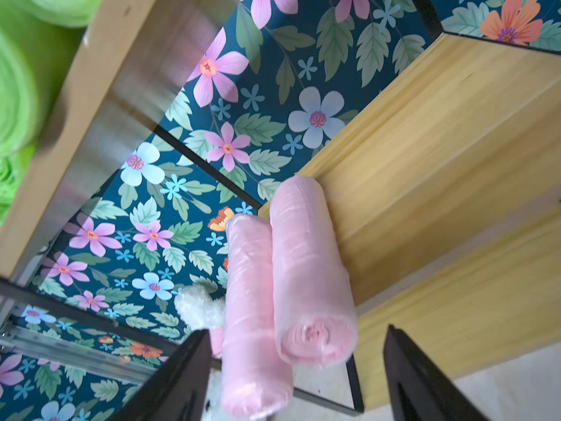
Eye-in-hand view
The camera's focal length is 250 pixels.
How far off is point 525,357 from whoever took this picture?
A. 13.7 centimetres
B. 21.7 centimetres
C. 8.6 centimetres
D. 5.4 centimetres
B
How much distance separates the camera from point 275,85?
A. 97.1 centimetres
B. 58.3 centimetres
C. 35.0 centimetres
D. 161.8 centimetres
C
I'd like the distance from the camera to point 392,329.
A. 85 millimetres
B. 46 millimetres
A
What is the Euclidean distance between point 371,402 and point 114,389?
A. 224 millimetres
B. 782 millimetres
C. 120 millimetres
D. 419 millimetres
B
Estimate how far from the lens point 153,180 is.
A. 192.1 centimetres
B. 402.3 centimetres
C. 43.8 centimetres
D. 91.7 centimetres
C
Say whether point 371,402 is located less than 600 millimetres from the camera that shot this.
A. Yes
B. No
A
